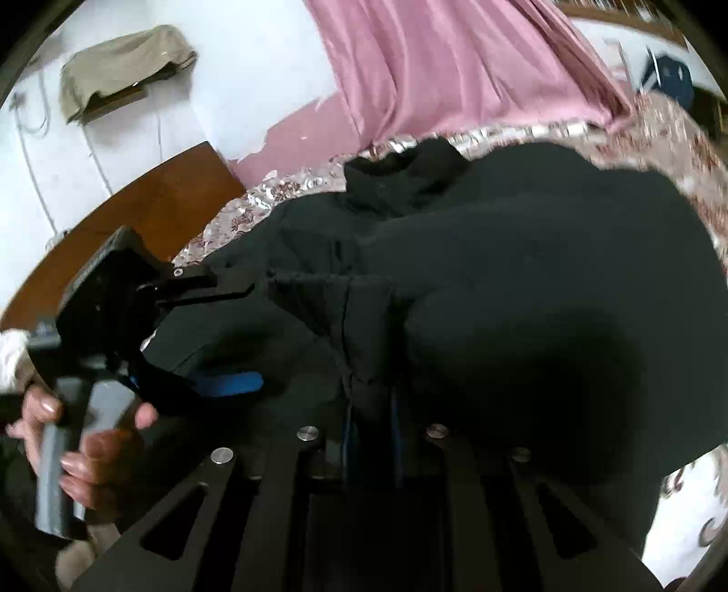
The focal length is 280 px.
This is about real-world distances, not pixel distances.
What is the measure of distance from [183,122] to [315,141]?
0.83 metres

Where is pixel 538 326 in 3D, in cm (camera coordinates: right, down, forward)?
(7.7, 0.8, 10.8)

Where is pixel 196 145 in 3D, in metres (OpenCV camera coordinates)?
(-0.920, -0.884, 1.141)

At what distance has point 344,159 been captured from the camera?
91.0 cm

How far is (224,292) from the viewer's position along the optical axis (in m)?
0.12

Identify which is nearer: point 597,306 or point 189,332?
point 597,306

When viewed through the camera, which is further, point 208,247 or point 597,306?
point 208,247

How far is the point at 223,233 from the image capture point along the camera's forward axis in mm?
1076

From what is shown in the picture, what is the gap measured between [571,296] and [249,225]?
1.13 m

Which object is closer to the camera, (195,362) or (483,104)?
(195,362)

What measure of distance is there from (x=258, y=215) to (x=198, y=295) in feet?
3.48

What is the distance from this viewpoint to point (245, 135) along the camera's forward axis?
3.978 feet

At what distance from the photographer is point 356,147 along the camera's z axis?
1.05 metres

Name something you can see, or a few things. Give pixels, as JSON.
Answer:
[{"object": "sleeve", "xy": [523, 296]}]

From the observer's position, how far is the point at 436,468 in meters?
0.06

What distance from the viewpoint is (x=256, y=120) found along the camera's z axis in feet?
3.74

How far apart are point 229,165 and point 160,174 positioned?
1.604ft

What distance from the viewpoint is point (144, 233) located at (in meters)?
0.91
